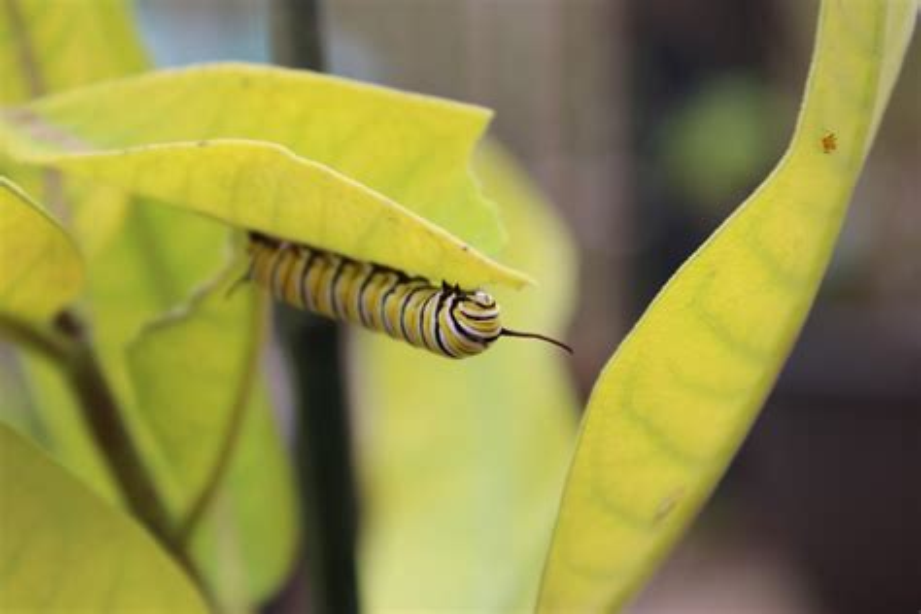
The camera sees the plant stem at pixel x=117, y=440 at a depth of 244 millimetres.
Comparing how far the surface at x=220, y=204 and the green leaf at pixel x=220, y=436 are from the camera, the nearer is the surface at x=220, y=204.
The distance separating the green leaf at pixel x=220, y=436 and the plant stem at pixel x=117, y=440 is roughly 23 millimetres.
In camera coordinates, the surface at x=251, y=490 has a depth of 320 millimetres.
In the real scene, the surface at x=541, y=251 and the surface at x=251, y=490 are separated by 64 millimetres, point to point.
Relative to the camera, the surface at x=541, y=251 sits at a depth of 341 millimetres.
